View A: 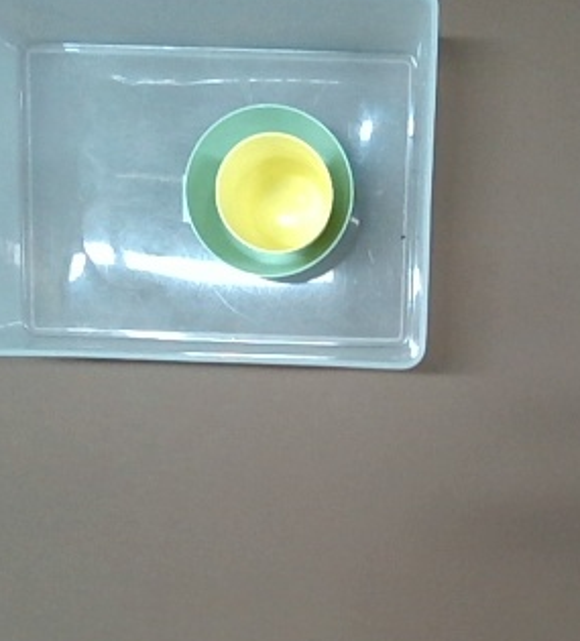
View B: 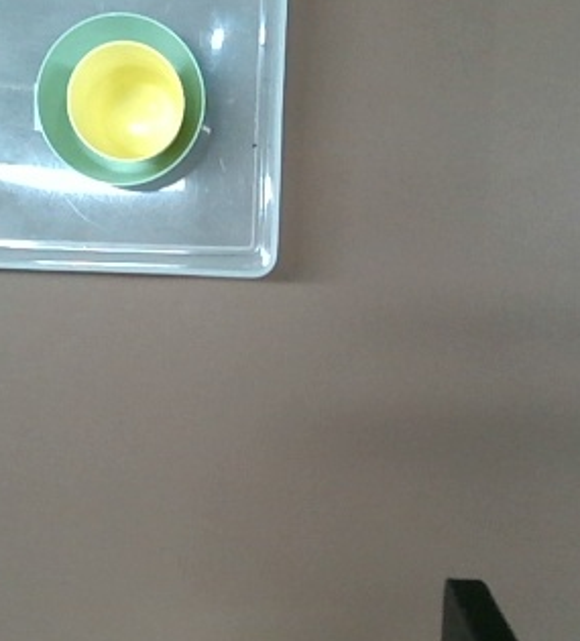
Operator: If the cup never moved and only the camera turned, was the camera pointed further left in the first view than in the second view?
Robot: yes
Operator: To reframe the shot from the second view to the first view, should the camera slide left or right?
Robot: left
